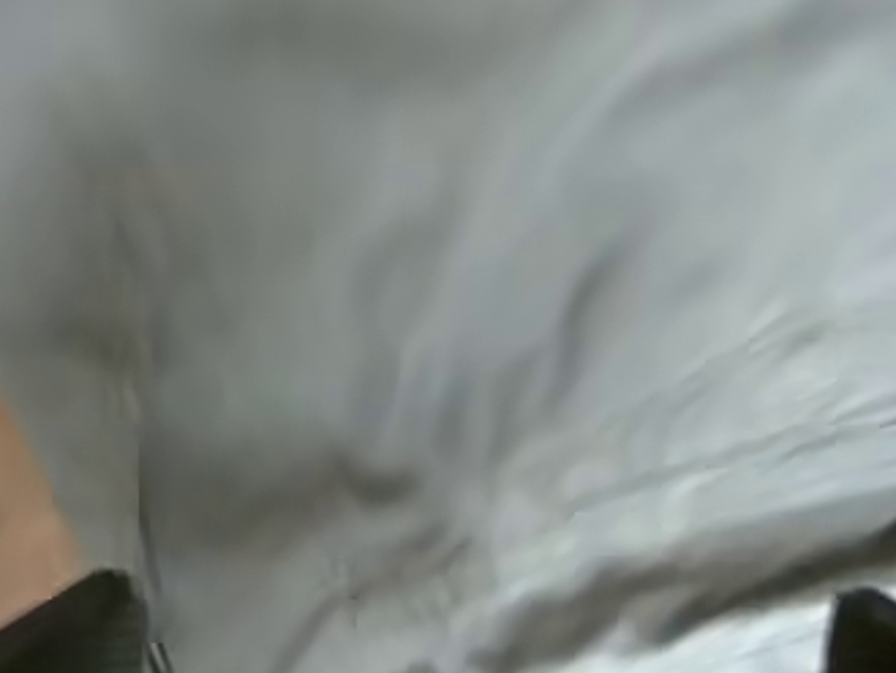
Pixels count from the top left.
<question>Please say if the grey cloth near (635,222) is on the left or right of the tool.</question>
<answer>right</answer>
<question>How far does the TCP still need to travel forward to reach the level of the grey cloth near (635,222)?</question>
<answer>approximately 12.2 cm</answer>
